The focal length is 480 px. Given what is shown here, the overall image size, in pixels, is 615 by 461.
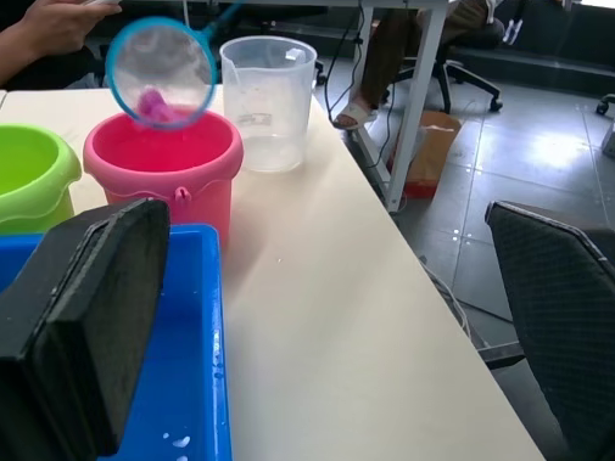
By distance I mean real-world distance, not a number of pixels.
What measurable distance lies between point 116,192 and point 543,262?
287 millimetres

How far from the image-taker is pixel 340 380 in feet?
0.980

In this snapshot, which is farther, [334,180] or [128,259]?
[334,180]

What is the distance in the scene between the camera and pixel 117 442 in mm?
70

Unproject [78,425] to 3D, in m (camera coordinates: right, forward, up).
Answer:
(-0.031, 0.063, -0.027)

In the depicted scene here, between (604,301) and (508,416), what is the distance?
0.845 feet

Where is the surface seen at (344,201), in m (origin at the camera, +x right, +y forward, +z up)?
(0.035, 0.466, 0.028)

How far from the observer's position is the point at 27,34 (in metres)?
0.783

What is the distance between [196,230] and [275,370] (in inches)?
4.00

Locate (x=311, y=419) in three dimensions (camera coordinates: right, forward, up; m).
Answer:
(0.002, 0.275, -0.110)

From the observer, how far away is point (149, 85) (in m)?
0.358

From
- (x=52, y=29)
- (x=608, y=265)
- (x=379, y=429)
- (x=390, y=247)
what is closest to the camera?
(x=608, y=265)

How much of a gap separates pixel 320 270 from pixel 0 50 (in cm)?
74.0

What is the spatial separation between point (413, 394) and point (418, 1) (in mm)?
1129

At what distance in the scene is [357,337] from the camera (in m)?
0.329

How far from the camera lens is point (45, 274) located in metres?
0.062

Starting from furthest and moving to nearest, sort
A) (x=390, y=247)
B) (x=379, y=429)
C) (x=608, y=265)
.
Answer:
(x=390, y=247) → (x=379, y=429) → (x=608, y=265)

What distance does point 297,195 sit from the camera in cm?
46.9

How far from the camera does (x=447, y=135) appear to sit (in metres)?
1.619

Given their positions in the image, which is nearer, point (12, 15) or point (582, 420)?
point (582, 420)

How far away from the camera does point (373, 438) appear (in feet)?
0.885

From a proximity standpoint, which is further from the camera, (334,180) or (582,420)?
(334,180)

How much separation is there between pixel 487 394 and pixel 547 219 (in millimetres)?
255
